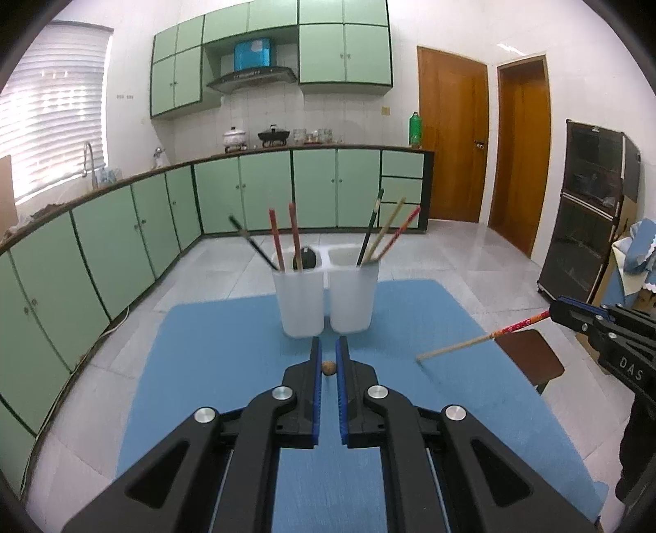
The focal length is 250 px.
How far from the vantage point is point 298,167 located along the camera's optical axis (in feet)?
6.251

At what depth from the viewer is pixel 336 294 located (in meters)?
0.354

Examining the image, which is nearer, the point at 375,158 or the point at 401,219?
the point at 375,158

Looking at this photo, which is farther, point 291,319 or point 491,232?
point 491,232

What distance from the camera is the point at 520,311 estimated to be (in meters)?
1.167

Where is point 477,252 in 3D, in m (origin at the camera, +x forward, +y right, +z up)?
(1.865, 1.274, 0.224)

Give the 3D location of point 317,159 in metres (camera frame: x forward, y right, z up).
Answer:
(1.868, -0.086, 0.966)

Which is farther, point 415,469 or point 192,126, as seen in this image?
point 192,126

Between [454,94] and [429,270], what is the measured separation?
2.011m

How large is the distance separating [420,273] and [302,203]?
113.4cm

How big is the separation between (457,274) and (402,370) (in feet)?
4.843

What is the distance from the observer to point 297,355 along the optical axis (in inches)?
13.92

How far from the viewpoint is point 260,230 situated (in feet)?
7.212

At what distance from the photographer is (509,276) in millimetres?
1524

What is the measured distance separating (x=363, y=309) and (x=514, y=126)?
2.999 metres

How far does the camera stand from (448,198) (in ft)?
8.146

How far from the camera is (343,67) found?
1.517 m
